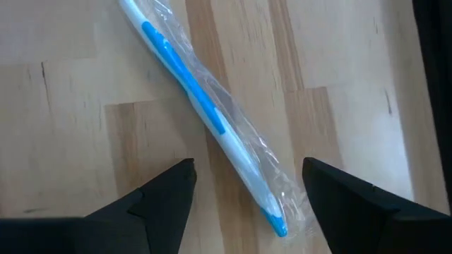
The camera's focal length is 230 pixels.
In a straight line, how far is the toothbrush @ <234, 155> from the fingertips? Roughly 2.0 cm
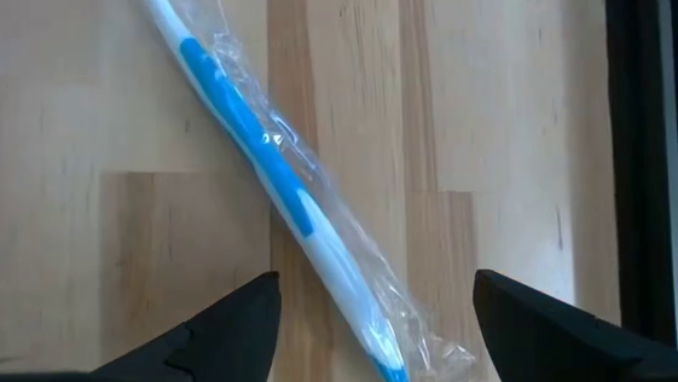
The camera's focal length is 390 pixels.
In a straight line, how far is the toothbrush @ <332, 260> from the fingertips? Roughly 1.6 cm
